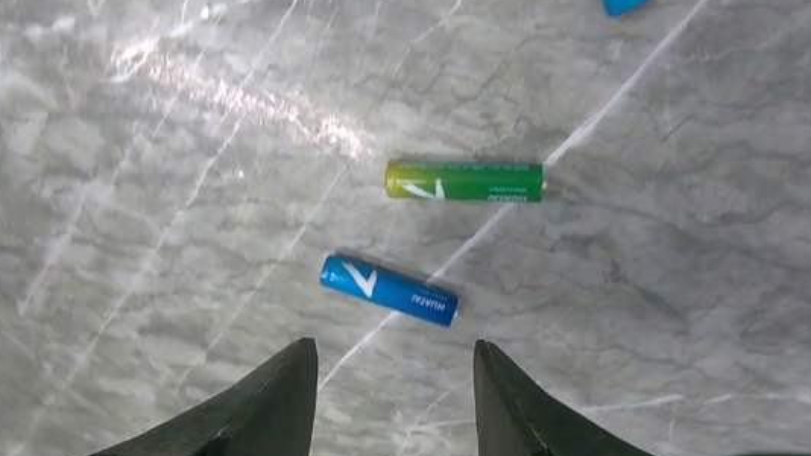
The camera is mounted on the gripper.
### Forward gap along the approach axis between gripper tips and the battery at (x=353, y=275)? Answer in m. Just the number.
0.037

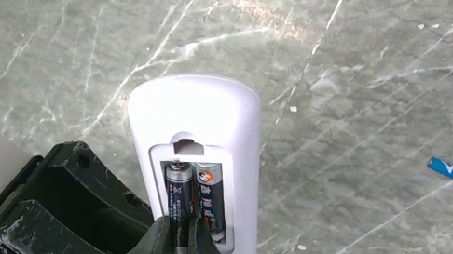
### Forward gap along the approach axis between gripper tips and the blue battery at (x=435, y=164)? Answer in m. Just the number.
0.132

